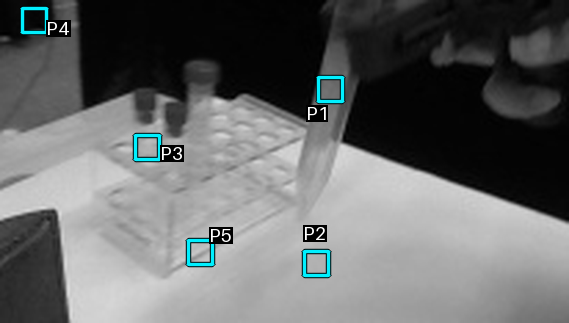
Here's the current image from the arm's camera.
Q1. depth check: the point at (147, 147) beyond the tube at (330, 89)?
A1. Yep

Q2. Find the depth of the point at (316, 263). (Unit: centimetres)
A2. 44.6

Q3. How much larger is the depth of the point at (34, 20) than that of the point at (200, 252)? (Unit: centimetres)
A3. 216.8

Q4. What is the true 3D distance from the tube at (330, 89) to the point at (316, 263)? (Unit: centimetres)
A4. 21.9

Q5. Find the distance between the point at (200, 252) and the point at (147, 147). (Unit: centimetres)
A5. 8.5

